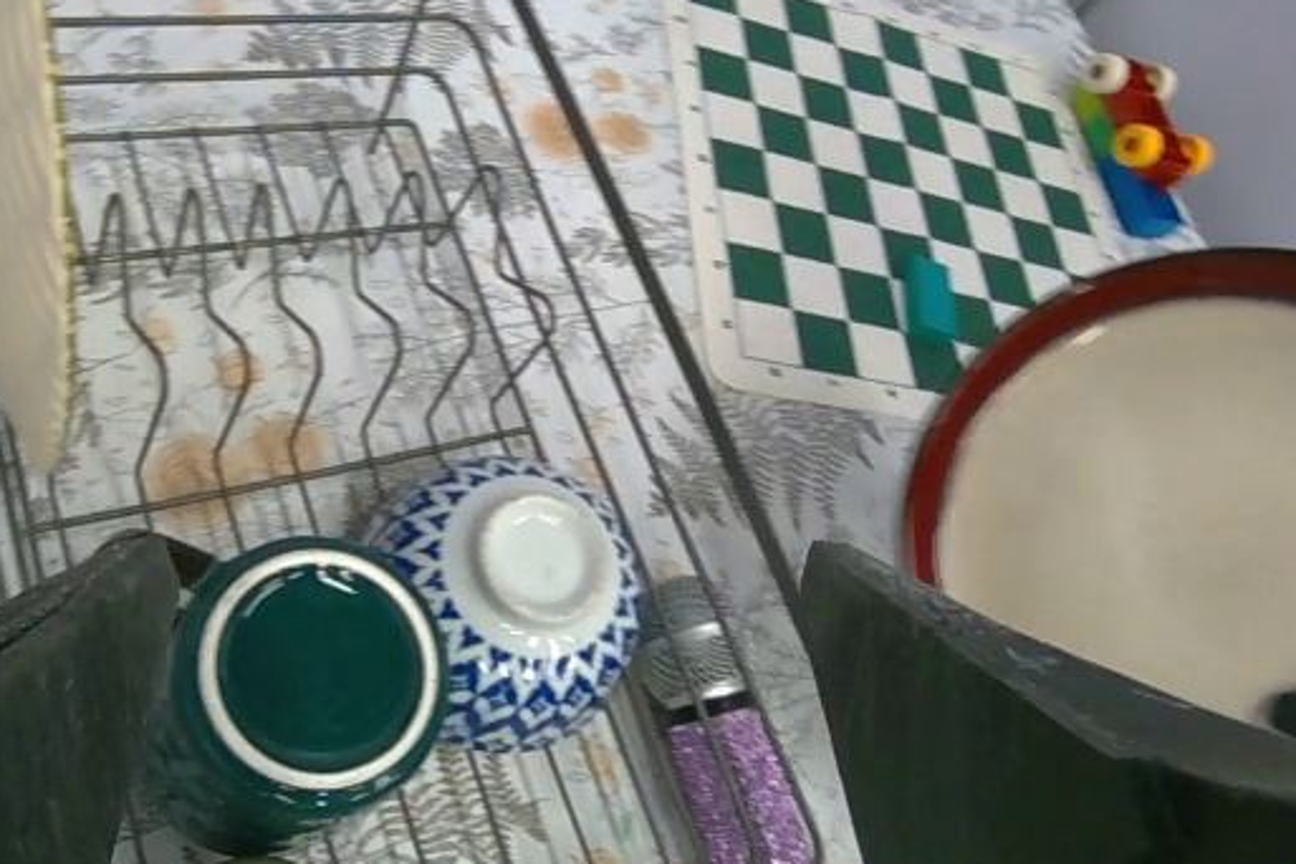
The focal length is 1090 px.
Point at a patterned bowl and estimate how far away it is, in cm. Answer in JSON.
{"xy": [509, 544], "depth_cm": 38.4}
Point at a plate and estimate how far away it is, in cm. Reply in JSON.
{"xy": [1236, 473], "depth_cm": 37.5}
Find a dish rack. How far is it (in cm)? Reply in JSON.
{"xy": [375, 301], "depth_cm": 50.5}
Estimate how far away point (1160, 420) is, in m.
0.384
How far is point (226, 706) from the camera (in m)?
0.296
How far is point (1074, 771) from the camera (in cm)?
7.9
